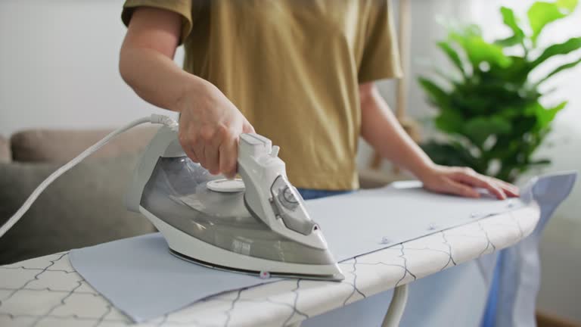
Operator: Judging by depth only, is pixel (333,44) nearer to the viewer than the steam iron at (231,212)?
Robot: Nope
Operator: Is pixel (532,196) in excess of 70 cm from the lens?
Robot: Yep
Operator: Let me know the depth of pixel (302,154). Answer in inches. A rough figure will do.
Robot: About 49 in
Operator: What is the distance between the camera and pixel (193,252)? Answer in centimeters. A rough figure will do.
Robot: About 90 cm
